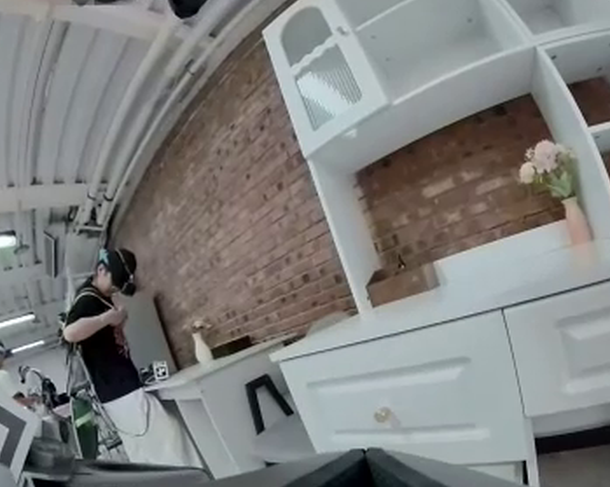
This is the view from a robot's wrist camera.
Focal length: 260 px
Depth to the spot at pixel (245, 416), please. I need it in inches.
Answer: The camera is 34.9 inches from the spot at pixel (245, 416).
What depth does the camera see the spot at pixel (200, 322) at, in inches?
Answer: 68.0 inches.
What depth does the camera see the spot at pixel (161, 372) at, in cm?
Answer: The spot at pixel (161, 372) sits about 122.5 centimeters away.
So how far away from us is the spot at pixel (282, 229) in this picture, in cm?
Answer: It's about 136.8 centimeters away.
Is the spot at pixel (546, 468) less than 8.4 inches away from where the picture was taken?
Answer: no
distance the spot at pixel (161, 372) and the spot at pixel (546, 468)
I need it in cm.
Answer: Estimated: 177.4 centimeters.
